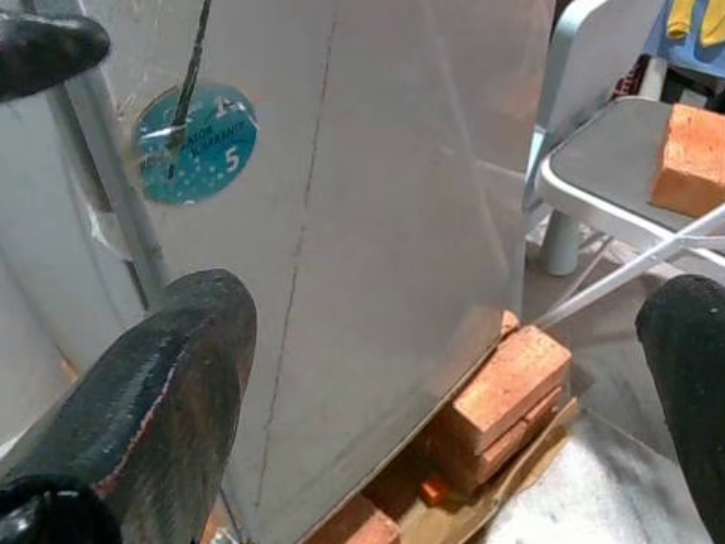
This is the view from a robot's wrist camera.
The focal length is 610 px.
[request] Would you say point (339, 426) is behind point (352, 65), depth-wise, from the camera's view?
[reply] Yes.
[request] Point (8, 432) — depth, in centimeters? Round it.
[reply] 87 cm.
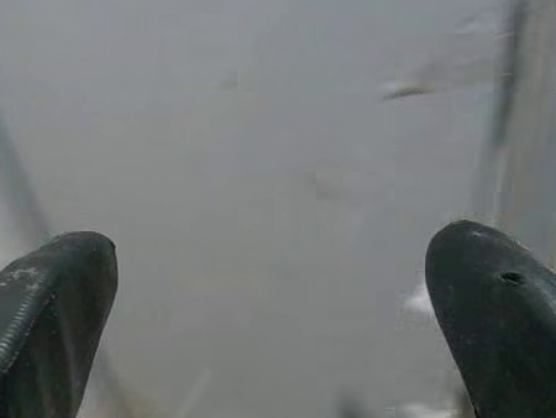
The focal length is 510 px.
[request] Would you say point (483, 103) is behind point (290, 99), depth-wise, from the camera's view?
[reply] No.
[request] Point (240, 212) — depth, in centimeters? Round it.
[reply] 33 cm.
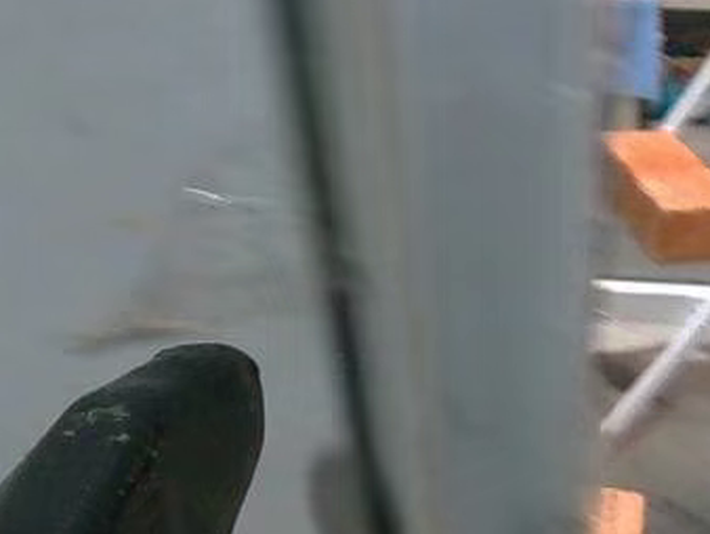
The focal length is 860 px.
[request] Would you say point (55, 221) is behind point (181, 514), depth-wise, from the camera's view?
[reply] Yes.
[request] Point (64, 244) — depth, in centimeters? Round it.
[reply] 16 cm.
